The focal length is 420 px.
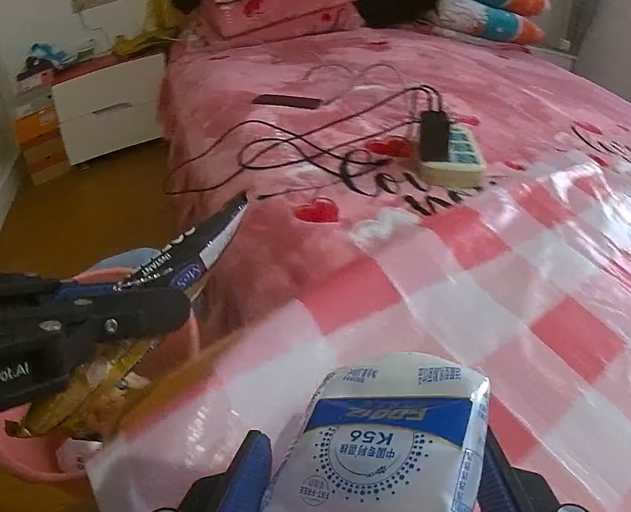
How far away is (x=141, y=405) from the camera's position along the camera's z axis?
18.4 cm

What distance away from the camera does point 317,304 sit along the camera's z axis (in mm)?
217

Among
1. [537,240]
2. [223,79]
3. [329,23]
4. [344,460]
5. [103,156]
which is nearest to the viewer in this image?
[344,460]

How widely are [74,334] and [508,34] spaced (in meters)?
2.270

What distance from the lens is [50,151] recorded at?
1557mm

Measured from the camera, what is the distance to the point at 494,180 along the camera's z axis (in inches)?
22.73

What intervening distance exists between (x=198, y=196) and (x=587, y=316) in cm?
66.4

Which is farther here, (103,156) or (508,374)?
(103,156)

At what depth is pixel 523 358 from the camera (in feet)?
0.674

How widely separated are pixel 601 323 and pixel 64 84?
6.089ft

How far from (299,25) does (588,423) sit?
1668 millimetres

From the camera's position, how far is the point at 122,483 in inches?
5.84

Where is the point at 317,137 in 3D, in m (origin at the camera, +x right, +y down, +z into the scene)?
(-0.001, -0.197, 0.668)

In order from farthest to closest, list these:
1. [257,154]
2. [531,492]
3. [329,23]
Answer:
1. [329,23]
2. [257,154]
3. [531,492]

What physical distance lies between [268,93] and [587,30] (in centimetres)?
266.7

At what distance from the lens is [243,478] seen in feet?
0.292

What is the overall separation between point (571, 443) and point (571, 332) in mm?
82

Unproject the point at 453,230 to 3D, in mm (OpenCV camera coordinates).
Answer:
(96, -20, 283)

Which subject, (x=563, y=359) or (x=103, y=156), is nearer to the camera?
(x=563, y=359)

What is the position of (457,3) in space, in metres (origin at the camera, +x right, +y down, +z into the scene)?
(0.610, -1.263, 1.650)

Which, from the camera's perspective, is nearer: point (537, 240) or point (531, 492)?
point (531, 492)

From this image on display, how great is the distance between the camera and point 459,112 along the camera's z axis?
82.4cm

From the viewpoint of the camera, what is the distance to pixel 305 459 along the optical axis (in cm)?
9.9
